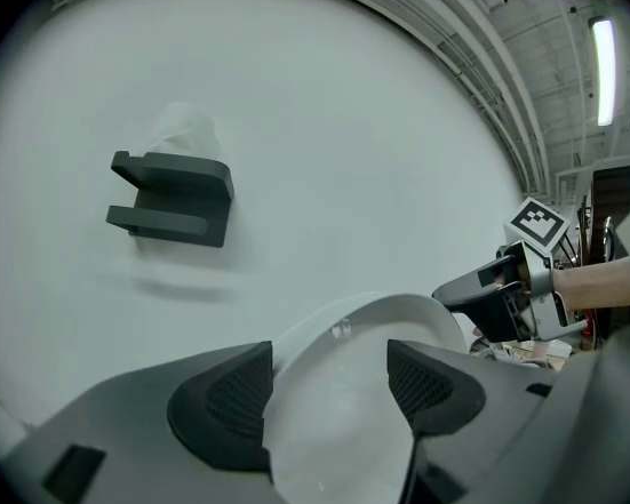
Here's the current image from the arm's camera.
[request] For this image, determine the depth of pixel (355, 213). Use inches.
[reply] 14.1
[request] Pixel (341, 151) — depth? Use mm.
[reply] 354
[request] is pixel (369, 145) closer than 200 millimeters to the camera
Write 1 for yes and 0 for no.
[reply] 0
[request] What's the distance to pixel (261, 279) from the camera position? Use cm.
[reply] 28.5
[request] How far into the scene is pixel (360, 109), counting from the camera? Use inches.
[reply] 15.2
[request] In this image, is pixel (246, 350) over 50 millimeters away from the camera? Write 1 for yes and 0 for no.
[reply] 1
